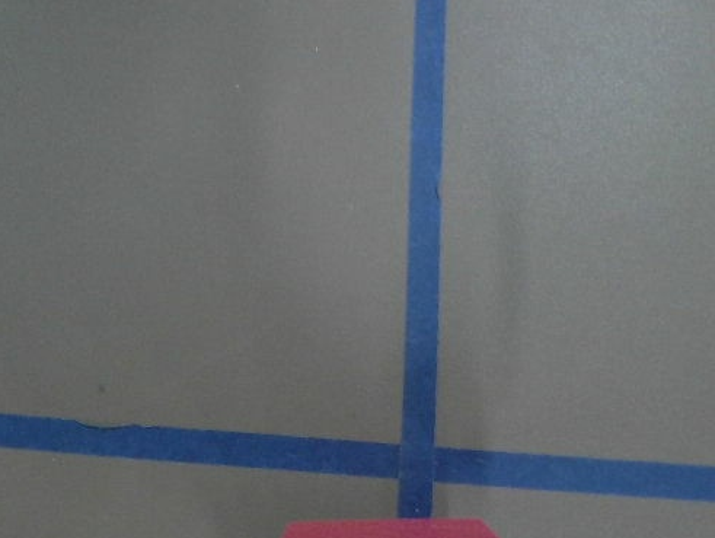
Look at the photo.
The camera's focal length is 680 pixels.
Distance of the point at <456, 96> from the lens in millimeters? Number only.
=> 219
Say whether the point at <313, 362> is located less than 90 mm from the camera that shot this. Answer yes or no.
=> No.
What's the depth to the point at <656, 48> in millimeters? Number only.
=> 220
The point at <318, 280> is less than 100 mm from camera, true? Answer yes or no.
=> No.
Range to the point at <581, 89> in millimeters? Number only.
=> 218
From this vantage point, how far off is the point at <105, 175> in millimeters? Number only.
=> 218
